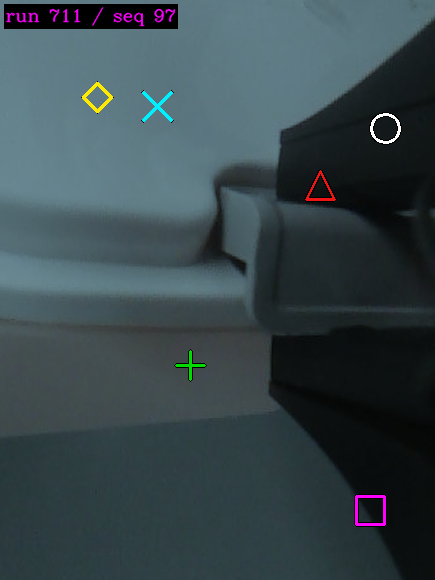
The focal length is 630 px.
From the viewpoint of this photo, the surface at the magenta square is 8.0 centimeters away.
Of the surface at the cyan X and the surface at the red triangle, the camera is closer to the surface at the red triangle.
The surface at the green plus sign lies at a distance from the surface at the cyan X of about 5.5 centimeters.
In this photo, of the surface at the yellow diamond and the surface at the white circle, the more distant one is the surface at the yellow diamond.
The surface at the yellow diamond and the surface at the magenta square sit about 9.2 centimeters from each other.
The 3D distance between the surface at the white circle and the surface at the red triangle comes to 1.6 centimeters.
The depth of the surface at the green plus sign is 12.6 centimeters.
